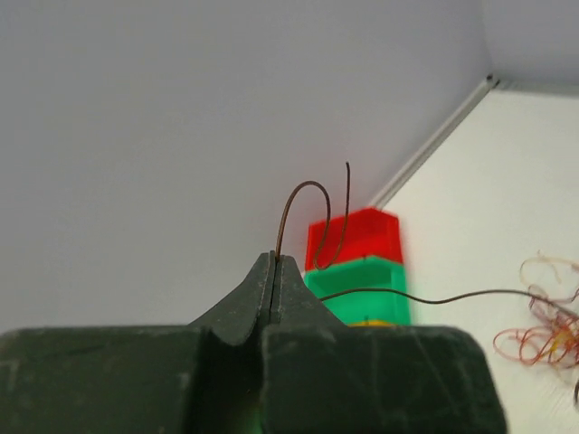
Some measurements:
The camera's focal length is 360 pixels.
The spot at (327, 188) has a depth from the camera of 74.1 centimeters.
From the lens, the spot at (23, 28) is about 39.1 centimeters away.
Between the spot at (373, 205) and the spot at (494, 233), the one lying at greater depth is the spot at (373, 205).
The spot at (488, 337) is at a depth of 52.2 centimeters.
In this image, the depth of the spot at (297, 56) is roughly 59.1 centimeters.
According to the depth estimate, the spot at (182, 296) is 65.3 centimeters from the camera.
